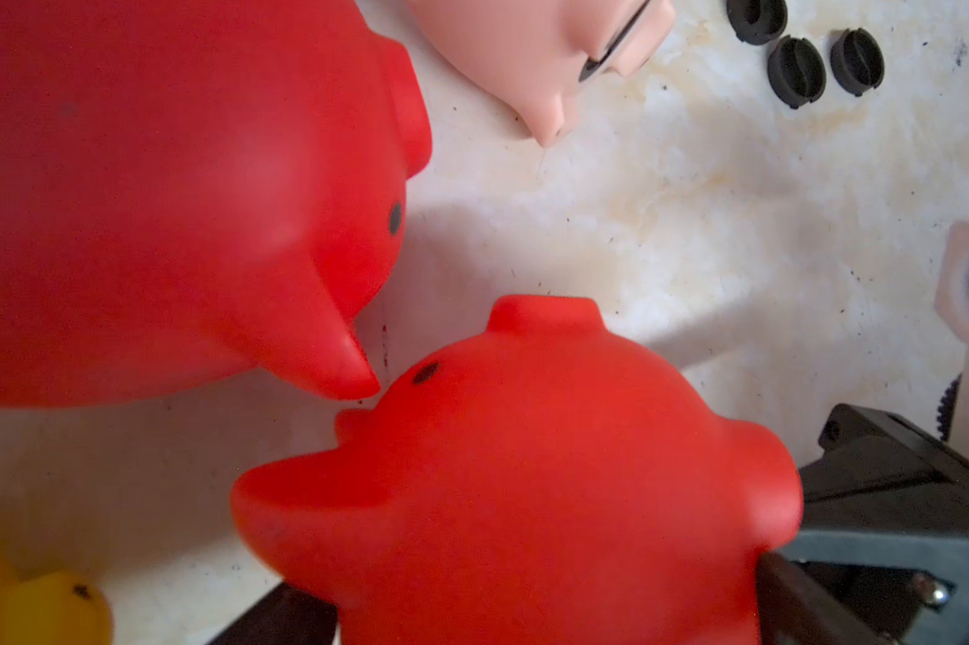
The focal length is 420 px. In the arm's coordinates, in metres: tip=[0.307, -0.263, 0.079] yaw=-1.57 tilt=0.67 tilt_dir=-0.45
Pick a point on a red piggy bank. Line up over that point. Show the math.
Red piggy bank: pixel (533, 524)
Where the gripper would land: (541, 577)
Error right in the image ~ -0.009 m
Error up in the image ~ 0.018 m
Image right, in the arm's axes = (cos(yaw), sin(yaw)) = (cos(-1.57), sin(-1.57)) = (0.001, -1.000)
Image up, in the arm's axes = (-sin(yaw), cos(yaw)) = (1.000, 0.001)
Move = error right * image right + error up * image up = -0.009 * (0.001, -1.000) + 0.018 * (1.000, 0.001) = (0.018, 0.009) m
Goal = tip + move = (0.307, -0.263) + (0.018, 0.009) = (0.325, -0.254) m
Distance to move = sqrt(0.018**2 + 0.009**2) = 0.02012 m
Lined up to begin with (within 0.02 m)? 0.02012 >= 0.02, so no
